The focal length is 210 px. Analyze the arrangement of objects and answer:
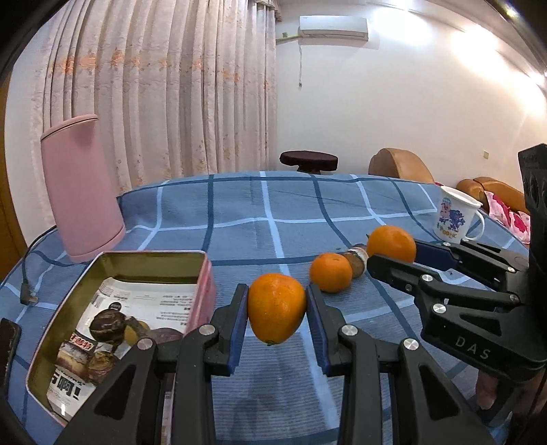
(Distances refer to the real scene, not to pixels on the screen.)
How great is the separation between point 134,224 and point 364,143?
258.0cm

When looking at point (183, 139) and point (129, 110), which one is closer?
point (129, 110)

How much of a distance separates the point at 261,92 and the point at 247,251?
2246 millimetres

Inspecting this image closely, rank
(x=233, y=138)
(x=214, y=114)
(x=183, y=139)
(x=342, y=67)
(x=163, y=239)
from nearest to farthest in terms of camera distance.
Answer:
(x=163, y=239), (x=183, y=139), (x=214, y=114), (x=233, y=138), (x=342, y=67)

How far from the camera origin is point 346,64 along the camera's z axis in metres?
1.77

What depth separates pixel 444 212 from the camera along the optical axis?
1.017 ft

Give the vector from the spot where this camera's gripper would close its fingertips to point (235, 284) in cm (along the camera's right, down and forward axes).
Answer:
(-4.5, 2.0, 10.0)

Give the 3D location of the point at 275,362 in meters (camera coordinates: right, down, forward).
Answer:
(0.000, 0.104, 0.151)

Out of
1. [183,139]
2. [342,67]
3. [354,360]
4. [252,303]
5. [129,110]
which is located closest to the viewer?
[354,360]

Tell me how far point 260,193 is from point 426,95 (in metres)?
2.74

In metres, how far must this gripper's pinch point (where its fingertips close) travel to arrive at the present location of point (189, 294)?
0.12

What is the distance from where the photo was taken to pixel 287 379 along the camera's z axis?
13.7 cm

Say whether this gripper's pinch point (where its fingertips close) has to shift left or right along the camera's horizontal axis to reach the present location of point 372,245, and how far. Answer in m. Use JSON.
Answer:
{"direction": "right", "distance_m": 0.071}

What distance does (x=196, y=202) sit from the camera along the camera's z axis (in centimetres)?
37.0

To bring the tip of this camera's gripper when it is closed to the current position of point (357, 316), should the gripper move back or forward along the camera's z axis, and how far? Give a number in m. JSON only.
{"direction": "forward", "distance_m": 0.060}

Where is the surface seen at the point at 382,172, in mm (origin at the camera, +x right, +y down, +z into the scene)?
(879, -525, 1526)

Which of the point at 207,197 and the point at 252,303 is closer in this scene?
the point at 252,303

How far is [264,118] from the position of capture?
2.07 meters

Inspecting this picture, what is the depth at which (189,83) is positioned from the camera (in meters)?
1.01

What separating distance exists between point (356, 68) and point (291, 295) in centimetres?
275.9

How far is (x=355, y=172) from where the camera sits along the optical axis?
96.03 inches

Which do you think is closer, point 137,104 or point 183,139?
point 137,104

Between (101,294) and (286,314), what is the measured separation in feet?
0.76

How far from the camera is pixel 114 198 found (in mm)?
293

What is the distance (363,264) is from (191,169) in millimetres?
1380

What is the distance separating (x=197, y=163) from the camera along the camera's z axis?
1304 millimetres

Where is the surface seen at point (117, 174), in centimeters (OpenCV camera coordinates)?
(-76.8, -30.0, 77.5)
